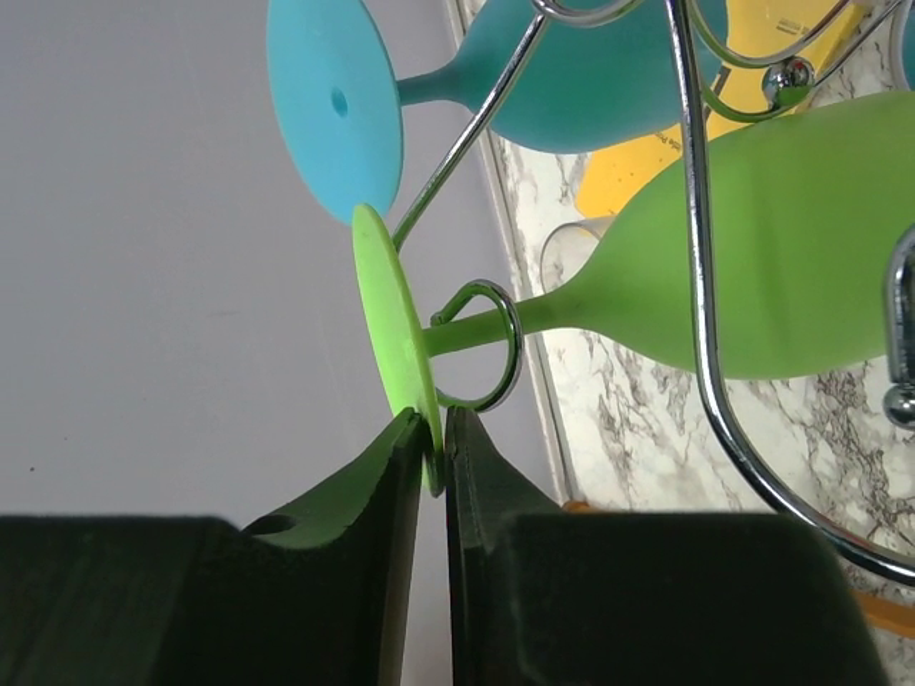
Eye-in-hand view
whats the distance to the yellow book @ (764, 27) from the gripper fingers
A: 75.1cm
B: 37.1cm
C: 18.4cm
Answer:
B
